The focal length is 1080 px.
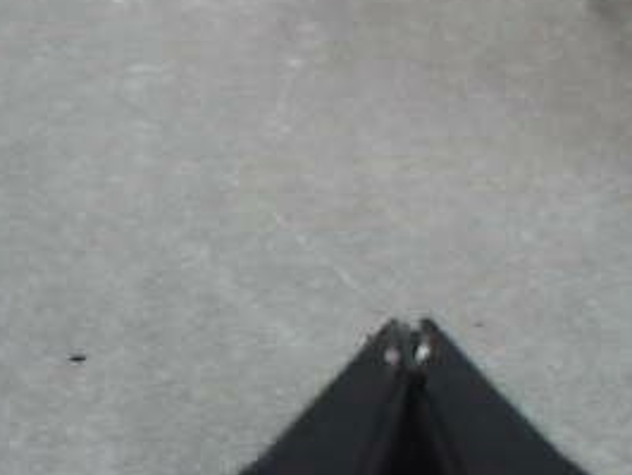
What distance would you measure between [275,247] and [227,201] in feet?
0.09

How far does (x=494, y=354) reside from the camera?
279 millimetres

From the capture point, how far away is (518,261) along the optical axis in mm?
305

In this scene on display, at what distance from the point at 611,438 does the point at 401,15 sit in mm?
210

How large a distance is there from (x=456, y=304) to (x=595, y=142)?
0.09 metres

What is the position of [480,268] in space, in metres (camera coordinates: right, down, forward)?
(0.046, 0.009, 0.303)

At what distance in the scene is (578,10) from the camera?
16.17 inches

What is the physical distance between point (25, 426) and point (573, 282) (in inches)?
5.73

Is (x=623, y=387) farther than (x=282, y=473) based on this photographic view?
Yes

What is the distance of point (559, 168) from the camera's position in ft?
1.10

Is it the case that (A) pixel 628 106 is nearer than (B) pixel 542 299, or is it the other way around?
(B) pixel 542 299

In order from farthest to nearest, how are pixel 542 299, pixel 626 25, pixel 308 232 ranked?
pixel 626 25 > pixel 308 232 > pixel 542 299

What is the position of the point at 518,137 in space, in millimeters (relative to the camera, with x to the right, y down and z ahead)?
(66, -33, 350)

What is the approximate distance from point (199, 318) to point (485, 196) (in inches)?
3.73

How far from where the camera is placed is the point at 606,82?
371 millimetres

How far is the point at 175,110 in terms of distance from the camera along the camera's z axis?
36.9cm

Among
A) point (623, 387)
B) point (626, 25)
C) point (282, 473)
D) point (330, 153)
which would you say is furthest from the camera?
point (626, 25)

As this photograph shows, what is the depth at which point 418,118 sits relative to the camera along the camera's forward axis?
14.21 inches

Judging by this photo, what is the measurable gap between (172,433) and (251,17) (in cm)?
20.0

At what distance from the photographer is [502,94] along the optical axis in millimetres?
369

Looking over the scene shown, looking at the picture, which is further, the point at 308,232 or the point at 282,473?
the point at 308,232

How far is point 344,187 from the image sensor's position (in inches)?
13.16

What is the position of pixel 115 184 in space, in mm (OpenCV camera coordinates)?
(-61, -16, 339)
